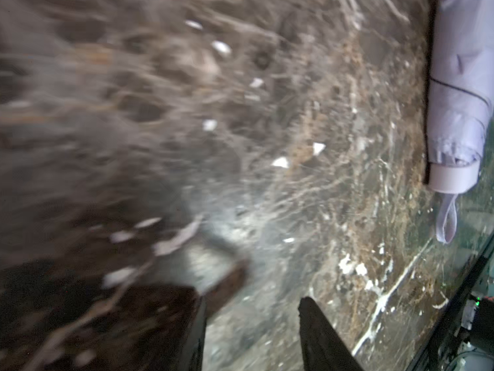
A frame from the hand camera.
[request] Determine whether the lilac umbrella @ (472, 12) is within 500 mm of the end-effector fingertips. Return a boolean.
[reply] true
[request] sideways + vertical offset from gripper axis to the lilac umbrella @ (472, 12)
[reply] 161 mm right, then 118 mm up
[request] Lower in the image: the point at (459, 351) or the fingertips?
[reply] the point at (459, 351)
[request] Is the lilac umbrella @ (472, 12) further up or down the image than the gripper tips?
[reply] up
